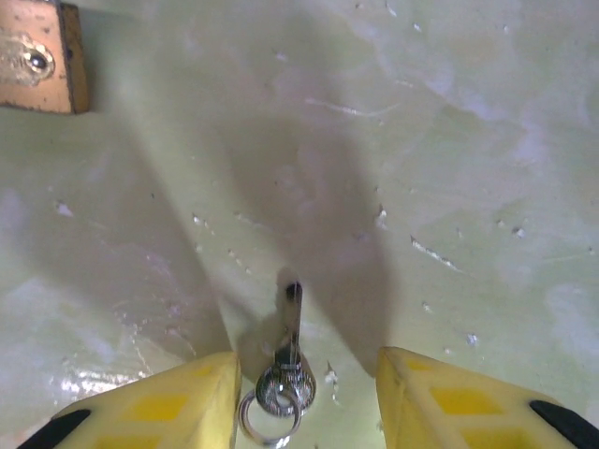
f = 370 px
- camera range to the spot at pixel (x=153, y=76) (cm): 10.2
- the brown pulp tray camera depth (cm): Not in this picture.
- lens-to-spot at pixel (x=397, y=74) distance (cm): 10.2
- thin grey key (x, y): (x=292, y=323)
